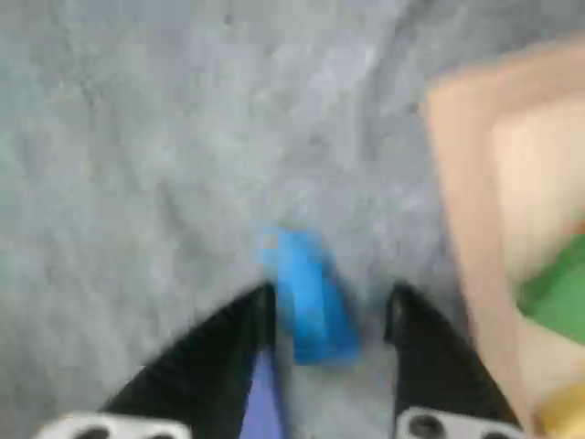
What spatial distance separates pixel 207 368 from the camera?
0.291ft

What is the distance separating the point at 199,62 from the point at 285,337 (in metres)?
0.087

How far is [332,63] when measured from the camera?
92 mm

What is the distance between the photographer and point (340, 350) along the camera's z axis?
0.122m

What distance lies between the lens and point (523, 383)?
0.421 feet

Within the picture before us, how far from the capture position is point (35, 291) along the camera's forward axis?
135 millimetres

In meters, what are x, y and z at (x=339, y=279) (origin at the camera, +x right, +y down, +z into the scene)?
(0.015, 0.019, 0.121)

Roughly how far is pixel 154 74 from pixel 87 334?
0.094 meters

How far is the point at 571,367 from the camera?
0.125m

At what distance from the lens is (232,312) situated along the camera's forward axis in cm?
10.7

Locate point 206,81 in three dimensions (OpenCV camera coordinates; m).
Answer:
(-0.019, -0.031, 0.097)

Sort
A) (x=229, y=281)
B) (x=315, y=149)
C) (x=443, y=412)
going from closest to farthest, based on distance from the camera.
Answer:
(x=443, y=412), (x=315, y=149), (x=229, y=281)

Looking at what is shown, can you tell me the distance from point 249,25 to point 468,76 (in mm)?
47

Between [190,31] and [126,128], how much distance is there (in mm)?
30

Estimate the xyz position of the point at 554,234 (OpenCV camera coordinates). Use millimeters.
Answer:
(66, 5, 104)

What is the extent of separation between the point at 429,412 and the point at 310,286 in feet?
0.156

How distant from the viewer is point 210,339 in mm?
97

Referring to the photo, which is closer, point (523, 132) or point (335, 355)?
point (523, 132)

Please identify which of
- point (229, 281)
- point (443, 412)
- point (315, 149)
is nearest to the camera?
point (443, 412)

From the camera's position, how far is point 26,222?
0.400ft

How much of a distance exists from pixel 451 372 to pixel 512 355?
0.150 feet

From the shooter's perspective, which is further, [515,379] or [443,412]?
[515,379]

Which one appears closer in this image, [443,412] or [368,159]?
[443,412]
